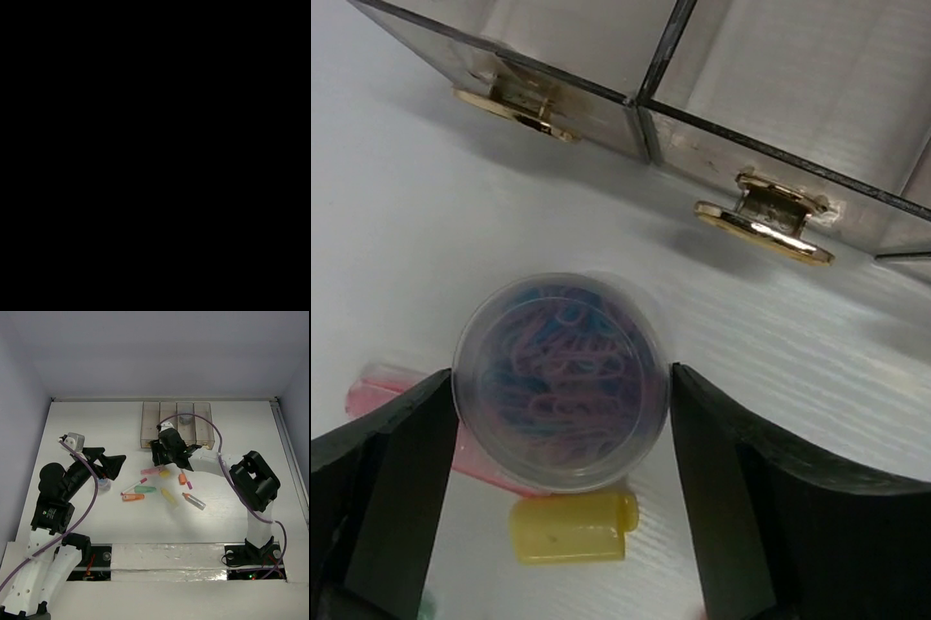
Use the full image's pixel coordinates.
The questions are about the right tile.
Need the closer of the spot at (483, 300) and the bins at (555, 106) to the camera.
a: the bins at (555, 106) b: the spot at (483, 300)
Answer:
a
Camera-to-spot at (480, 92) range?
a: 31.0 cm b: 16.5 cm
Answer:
b
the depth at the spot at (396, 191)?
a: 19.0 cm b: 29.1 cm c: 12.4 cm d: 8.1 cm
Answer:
a
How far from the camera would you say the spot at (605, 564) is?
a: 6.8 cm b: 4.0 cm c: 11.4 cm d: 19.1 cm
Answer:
d
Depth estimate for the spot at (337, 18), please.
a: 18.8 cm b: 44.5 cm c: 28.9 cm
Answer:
a
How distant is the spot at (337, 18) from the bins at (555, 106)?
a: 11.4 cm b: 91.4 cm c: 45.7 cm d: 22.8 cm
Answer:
a
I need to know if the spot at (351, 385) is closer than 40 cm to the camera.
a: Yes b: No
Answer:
a
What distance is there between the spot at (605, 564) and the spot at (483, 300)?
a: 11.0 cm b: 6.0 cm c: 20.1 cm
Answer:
a
